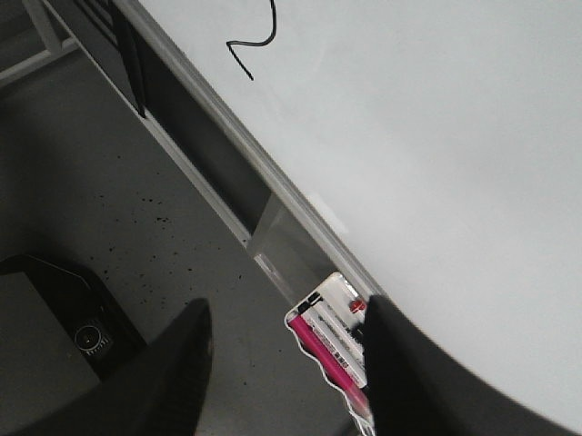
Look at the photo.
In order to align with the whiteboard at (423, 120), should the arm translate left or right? Right.
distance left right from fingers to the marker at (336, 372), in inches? Right by 1.9 in.
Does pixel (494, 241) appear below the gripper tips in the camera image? No.
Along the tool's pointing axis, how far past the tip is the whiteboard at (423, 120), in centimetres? 17.6 cm.
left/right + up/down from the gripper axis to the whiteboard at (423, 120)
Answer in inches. Right by 3.2 in; up by 1.0 in.
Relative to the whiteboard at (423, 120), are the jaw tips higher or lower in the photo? Lower.
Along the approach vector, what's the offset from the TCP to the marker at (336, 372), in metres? 0.284 m.
